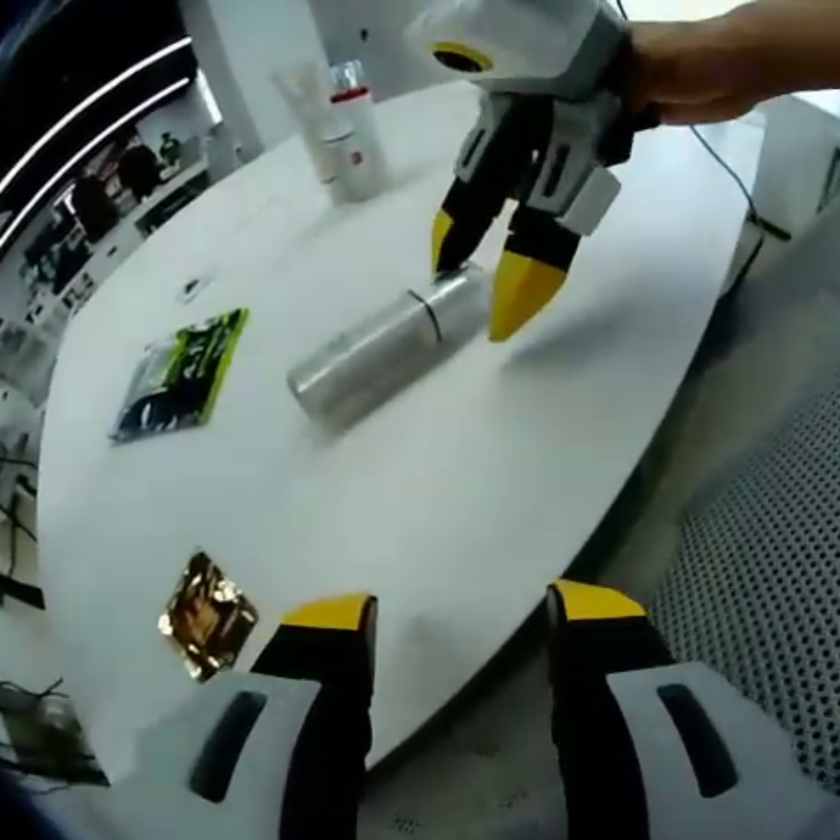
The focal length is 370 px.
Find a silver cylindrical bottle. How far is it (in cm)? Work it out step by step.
Pixel: (398, 342)
Endpoints: (374, 312), (417, 376)
Apparent size = √((417 - 374)² + (376 - 312)²) = 77 px
Physical size ≈ 4.2 cm
Distance = focal length × physical size / apparent size = 370 × 4.2 / 77 = 20.2 cm
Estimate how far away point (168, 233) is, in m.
0.56
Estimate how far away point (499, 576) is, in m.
0.14
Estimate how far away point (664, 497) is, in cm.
14.8
